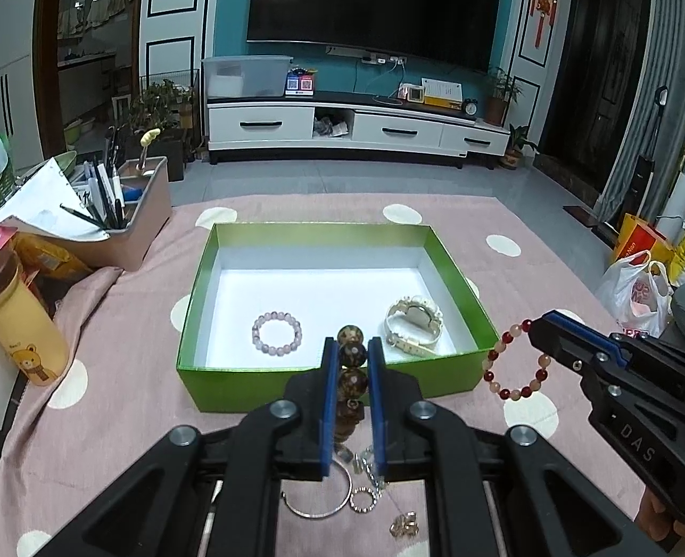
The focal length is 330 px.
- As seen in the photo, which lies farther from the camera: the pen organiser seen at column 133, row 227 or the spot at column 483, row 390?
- the pen organiser seen at column 133, row 227
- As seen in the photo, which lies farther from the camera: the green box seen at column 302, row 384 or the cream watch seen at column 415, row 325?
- the cream watch
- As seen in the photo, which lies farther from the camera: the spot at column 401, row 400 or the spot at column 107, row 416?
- the spot at column 107, row 416
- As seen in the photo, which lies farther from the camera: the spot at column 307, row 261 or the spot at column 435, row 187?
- the spot at column 435, row 187
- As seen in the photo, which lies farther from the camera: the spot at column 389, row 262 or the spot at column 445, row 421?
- the spot at column 389, row 262
